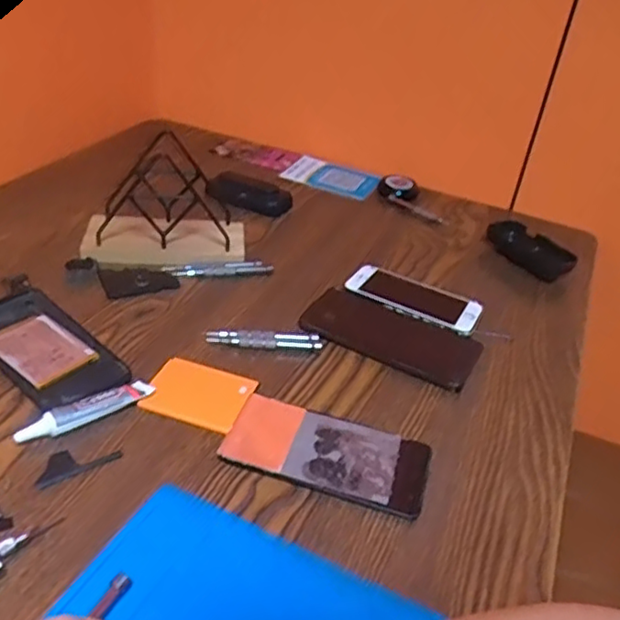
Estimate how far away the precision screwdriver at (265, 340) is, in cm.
60.0
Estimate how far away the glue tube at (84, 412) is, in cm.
49.8
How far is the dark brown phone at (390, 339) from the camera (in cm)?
62.9
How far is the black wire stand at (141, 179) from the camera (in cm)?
70.0
